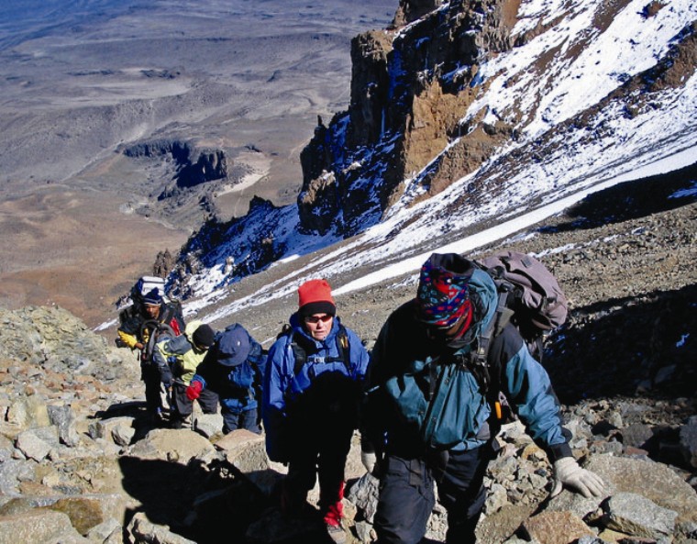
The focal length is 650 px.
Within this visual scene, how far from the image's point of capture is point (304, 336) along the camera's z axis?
4.36m

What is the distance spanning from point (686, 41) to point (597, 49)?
21.1 ft

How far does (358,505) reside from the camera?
5227mm

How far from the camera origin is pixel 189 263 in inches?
2707

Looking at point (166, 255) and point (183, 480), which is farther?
point (166, 255)

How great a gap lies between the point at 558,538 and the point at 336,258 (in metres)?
38.3

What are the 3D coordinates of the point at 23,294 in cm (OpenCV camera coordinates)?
(-3683, 260, 7312)

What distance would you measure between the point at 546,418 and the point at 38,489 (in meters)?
4.48

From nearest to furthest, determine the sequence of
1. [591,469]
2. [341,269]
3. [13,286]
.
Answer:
[591,469]
[341,269]
[13,286]

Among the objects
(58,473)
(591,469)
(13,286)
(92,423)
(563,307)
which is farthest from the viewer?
(13,286)

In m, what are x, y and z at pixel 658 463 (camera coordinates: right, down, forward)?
(2.29, 1.42, 4.78)

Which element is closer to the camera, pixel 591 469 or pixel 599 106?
pixel 591 469

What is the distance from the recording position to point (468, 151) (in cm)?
4603

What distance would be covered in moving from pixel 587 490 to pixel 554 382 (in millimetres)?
4992

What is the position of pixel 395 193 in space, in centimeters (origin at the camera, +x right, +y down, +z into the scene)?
(349, -583, 4772)

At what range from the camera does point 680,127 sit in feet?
112

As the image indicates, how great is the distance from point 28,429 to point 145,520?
2677 millimetres

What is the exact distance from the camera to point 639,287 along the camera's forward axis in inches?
424

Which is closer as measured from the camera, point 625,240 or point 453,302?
point 453,302

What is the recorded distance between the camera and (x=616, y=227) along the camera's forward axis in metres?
19.9

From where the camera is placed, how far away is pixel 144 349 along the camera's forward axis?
7.30 m

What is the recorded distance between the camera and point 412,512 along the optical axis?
3.81 m

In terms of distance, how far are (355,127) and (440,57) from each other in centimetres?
1149
